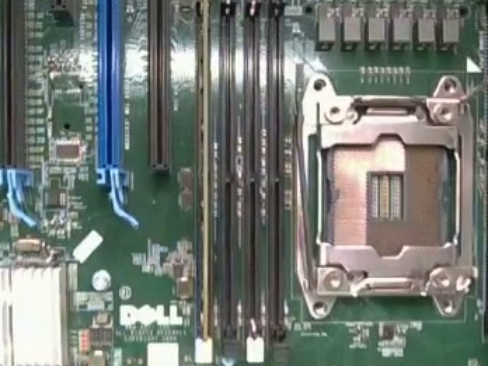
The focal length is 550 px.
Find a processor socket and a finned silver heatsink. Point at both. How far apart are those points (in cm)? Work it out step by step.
Processor socket: at (384, 163), depth ≈ 23.4 cm
Finned silver heatsink: at (10, 321), depth ≈ 22.8 cm
Offset across the image ≈ 17.0 cm
Depth offset = 23.4 - 22.8 = 0.6 cm
Straight-line distance = √(offset across the image² + depth offset²) = √(17.0² + 0.6²) = 17.0 cm
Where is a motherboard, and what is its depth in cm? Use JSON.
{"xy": [219, 167], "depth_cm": 23.4}
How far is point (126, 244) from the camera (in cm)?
23.6
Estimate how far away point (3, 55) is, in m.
0.229
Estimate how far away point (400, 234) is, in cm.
23.5
